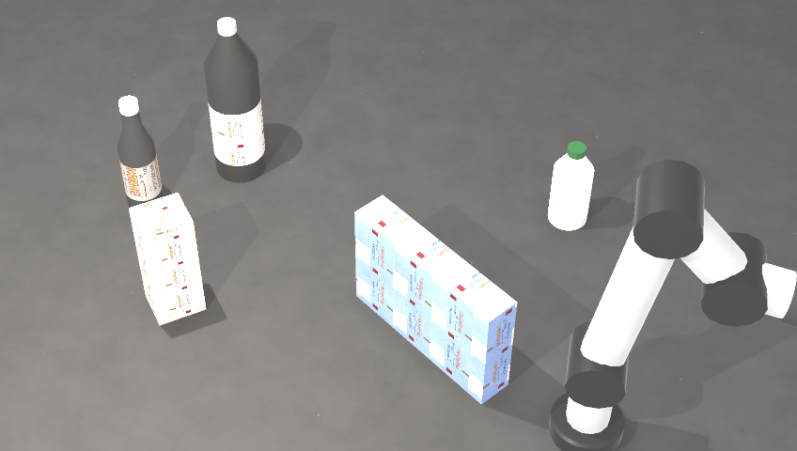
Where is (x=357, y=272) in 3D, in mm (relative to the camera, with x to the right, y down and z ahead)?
(-64, 73, 2080)

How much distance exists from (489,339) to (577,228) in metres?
0.428

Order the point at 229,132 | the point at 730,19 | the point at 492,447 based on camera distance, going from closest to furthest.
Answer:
the point at 492,447 < the point at 229,132 < the point at 730,19

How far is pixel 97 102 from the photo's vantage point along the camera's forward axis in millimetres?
2448

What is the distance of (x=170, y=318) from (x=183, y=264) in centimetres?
11.5

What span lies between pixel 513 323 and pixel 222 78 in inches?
24.85

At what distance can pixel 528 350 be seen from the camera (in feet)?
6.732

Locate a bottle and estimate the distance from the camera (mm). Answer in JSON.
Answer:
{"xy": [570, 189], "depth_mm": 2163}

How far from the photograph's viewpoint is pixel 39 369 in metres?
2.018

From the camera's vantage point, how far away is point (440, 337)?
6.481 feet

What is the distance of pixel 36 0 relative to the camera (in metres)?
2.663

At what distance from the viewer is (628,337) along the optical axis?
174.6cm

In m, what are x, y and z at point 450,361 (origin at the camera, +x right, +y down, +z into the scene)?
(0.078, 0.203, 1.987)

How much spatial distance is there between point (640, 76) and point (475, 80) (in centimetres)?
31.3

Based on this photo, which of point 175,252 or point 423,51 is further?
point 423,51

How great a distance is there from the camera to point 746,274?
1655 millimetres

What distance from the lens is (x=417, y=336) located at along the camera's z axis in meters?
2.031

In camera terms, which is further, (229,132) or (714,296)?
(229,132)
